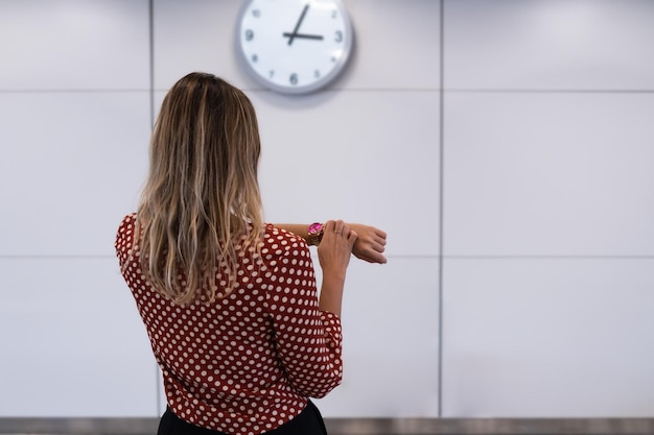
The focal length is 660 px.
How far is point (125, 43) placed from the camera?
9.37 feet

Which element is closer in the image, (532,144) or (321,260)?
(321,260)

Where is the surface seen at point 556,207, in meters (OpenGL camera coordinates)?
(1.00, 0.05, -2.89)

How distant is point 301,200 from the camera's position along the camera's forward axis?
9.45ft

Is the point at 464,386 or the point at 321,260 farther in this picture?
the point at 464,386

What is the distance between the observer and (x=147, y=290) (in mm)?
1100

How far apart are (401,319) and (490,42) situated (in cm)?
126

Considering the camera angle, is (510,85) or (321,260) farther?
(510,85)

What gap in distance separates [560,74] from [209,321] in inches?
90.5

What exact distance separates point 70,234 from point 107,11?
98 centimetres

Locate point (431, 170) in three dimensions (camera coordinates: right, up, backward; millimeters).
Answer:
(455, 204, -2877)

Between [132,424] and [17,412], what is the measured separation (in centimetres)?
52

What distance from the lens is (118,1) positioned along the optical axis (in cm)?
285

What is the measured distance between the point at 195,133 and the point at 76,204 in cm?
206

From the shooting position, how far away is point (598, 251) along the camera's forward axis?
115 inches

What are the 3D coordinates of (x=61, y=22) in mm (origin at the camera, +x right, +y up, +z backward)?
(-1145, 841, -2857)

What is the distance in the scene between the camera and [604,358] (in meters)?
2.95

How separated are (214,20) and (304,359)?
83.1 inches

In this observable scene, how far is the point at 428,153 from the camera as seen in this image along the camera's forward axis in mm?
2869

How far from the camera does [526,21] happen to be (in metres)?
2.85

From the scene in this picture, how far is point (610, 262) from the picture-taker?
291cm
